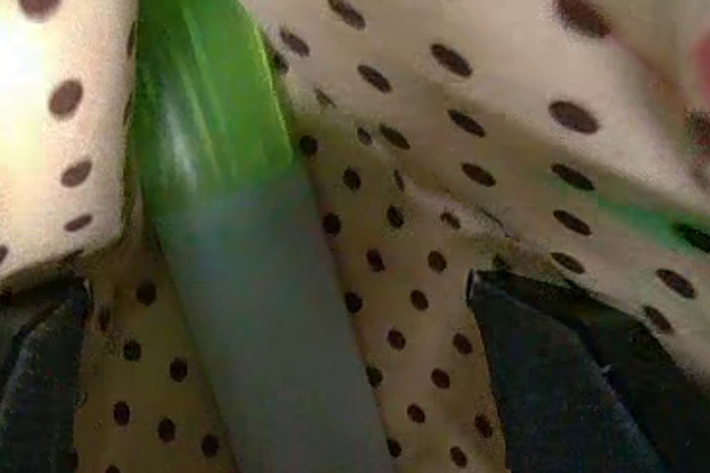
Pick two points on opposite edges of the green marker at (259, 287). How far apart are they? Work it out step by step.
Real size ~ 2.3 cm
Edge pixels: (184, 313), (332, 262)
Apparent size = sqrt((332 - 184)**2 + (313 - 262)**2) = 157 px
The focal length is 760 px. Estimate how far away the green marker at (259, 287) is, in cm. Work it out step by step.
Distance = focal length * real size / apparent size = 760 * 2.3 / 157 = 11.1 cm
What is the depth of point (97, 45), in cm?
7.4
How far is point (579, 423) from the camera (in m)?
0.07
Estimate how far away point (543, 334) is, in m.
0.08
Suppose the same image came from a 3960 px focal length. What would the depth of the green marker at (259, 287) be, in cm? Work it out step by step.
Distance = focal length * real size / apparent size = 3960 * 2.3 / 157 = 58.0 cm
